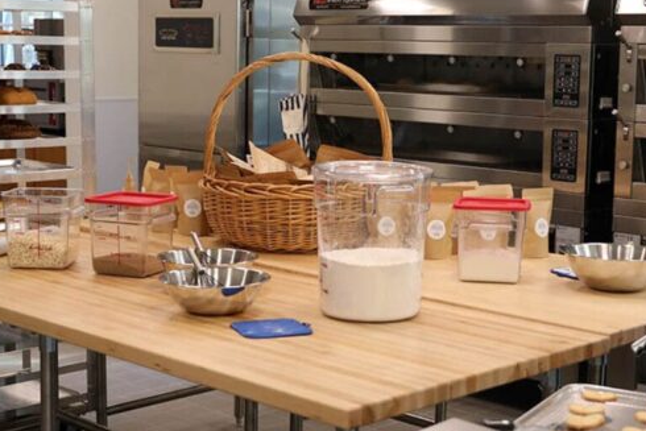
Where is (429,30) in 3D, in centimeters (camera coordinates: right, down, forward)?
(42, -73, 451)

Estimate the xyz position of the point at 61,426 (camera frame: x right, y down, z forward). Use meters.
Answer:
(-0.90, 0.73, 3.99)

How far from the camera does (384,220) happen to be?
7.29ft

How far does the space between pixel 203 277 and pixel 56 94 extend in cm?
547

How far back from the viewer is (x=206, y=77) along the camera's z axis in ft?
17.4

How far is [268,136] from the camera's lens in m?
5.31

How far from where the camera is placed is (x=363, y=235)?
2229 mm

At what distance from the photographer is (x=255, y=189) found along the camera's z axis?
275cm

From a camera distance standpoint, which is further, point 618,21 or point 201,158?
point 201,158

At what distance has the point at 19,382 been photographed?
13.2 ft

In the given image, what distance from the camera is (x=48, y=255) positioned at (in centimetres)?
269

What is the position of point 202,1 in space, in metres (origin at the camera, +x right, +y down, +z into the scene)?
(-0.56, -0.99, 5.27)

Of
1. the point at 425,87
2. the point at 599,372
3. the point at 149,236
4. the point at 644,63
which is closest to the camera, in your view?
the point at 599,372

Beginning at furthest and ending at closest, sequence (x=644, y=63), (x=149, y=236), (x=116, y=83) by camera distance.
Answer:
(x=116, y=83) → (x=644, y=63) → (x=149, y=236)

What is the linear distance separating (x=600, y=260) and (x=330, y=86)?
2578 millimetres

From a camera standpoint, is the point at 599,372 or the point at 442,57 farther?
the point at 442,57

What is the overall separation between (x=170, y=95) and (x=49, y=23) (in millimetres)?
1835

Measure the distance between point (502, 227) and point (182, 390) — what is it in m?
1.85

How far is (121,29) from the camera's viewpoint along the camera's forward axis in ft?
25.1

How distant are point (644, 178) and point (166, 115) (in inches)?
95.8

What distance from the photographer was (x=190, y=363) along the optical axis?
6.26 ft

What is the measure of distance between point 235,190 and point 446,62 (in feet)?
6.68

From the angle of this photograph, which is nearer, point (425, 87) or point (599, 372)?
point (599, 372)
